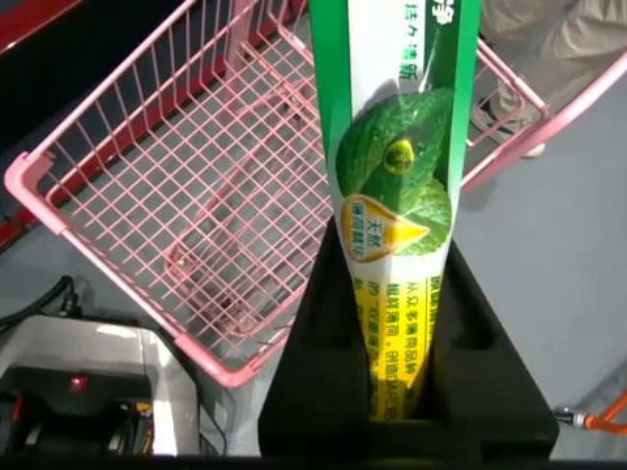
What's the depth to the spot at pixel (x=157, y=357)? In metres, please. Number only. 0.888
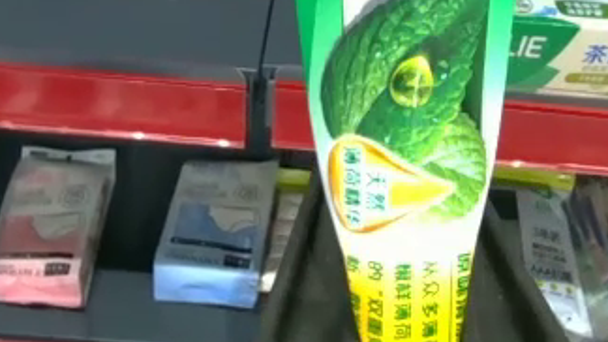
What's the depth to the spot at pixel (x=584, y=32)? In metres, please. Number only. 0.329
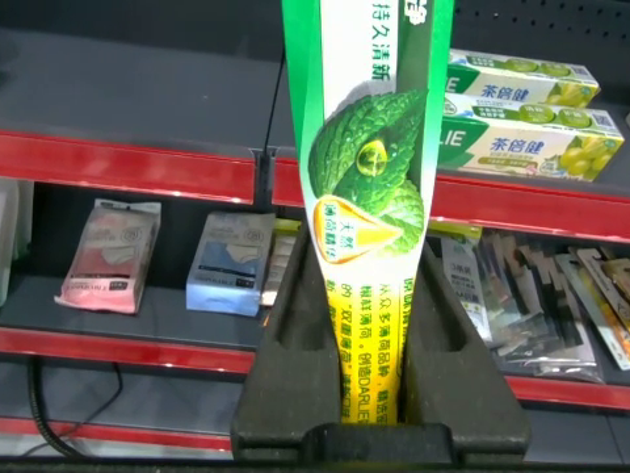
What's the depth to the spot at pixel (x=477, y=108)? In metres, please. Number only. 0.337
